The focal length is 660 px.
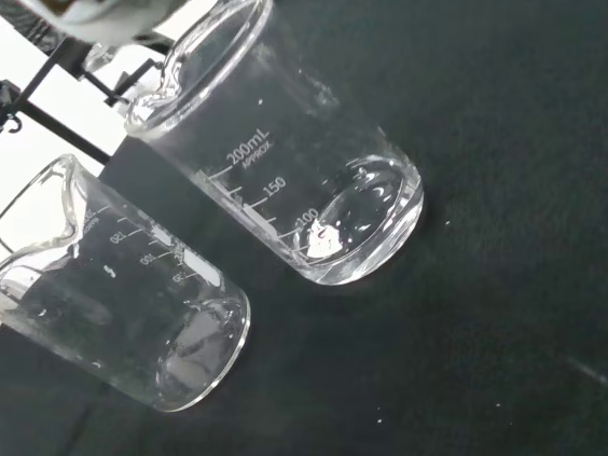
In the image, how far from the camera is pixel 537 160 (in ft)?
0.750

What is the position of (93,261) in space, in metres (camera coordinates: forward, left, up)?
(0.242, 0.077, -0.012)

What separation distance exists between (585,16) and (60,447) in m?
0.309

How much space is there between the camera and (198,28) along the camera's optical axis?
26.0 cm

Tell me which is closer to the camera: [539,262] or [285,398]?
[539,262]

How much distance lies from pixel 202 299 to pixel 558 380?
148 mm

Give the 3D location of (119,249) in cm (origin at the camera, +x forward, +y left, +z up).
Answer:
(24.6, 6.9, -0.8)

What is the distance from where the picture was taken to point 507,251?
212mm

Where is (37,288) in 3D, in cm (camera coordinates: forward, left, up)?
(23.7, 9.5, -2.2)

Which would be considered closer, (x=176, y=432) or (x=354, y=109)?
(x=354, y=109)

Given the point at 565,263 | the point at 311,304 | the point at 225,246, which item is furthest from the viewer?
the point at 225,246

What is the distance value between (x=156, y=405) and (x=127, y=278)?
6.2cm

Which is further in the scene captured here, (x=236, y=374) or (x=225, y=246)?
(x=225, y=246)

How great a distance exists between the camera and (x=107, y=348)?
0.845 feet

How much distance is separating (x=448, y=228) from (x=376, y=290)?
35mm

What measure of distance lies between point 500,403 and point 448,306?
1.64 inches

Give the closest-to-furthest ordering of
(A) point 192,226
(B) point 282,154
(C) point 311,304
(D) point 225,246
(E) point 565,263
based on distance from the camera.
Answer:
(E) point 565,263 < (B) point 282,154 < (C) point 311,304 < (D) point 225,246 < (A) point 192,226

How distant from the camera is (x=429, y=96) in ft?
0.992

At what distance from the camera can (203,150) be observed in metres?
0.224

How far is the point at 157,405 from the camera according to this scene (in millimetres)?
279

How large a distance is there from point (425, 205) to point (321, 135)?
53 millimetres

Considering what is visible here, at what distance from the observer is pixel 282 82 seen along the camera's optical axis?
0.711 ft

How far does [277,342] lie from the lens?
0.264 metres
